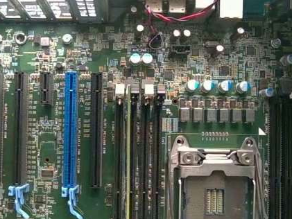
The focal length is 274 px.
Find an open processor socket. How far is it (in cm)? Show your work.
Location: (215, 197)
Endpoints: (168, 199), (262, 201)
Apparent size = sqrt((262 - 168)^2 + (201 - 199)^2) = 94 px
Physical size ≈ 7.7 cm
Depth = focal length * physical size / apparent size = 274 * 7.7 / 94 = 22.4 cm
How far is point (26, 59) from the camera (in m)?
0.227
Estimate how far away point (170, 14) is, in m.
0.217
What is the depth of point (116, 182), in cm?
22.1
